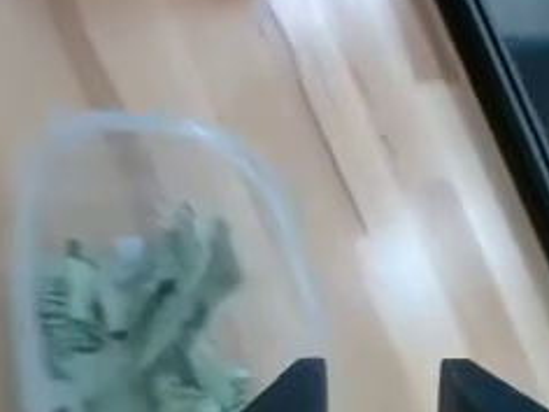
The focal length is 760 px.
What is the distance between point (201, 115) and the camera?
325mm

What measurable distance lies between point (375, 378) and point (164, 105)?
0.145 metres

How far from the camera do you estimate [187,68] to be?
0.330 meters

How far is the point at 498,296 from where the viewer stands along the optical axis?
38.8cm

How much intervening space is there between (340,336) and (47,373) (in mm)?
127

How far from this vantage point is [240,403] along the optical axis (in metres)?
0.258

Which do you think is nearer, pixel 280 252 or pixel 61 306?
pixel 61 306

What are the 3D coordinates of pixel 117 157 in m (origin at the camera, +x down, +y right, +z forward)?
(-0.018, -0.059, 0.294)

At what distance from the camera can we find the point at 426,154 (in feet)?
1.303

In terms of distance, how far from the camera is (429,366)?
1.124 feet

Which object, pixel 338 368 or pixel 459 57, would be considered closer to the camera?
pixel 338 368

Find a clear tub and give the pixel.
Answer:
(147, 331)

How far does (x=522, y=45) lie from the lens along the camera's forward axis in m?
2.127

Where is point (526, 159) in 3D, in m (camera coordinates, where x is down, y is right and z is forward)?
(-0.026, 0.144, 0.427)

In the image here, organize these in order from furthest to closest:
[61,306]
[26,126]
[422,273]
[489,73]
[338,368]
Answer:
[489,73], [422,273], [338,368], [26,126], [61,306]

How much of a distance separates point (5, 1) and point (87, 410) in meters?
0.154

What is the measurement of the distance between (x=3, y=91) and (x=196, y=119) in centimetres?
7.7

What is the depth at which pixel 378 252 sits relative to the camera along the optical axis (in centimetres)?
35.2
